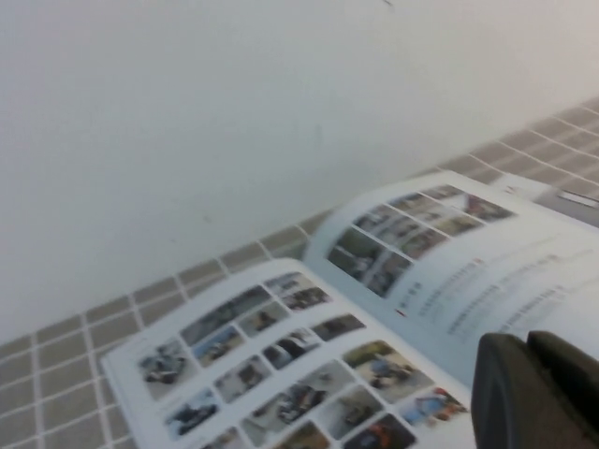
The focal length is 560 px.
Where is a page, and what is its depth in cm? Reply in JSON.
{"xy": [269, 362], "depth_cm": 43.5}
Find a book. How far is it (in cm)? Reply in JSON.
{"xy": [343, 346], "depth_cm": 43.4}
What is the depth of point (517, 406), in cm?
8.2
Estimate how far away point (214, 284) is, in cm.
56.9
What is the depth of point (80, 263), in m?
0.54
